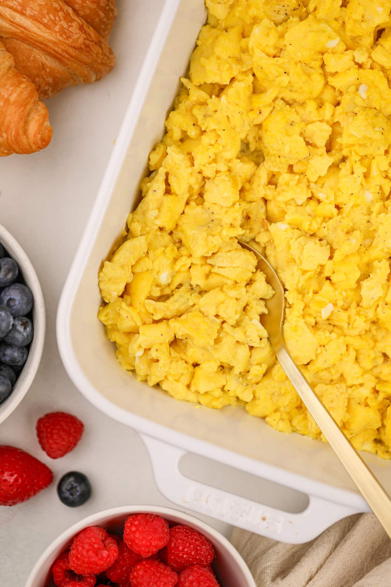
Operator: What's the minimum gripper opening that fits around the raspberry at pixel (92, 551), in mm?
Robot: That'd be about 19 mm.
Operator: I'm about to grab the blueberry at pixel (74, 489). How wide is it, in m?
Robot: Something like 0.015 m.
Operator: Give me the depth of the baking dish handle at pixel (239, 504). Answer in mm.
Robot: The camera is 335 mm from the baking dish handle at pixel (239, 504).
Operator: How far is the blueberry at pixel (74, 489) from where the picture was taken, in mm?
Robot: About 382 mm.
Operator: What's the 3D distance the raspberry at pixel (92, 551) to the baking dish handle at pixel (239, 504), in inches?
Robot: roughly 2.5 in
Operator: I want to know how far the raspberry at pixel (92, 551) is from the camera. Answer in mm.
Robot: Somewhere near 342 mm.
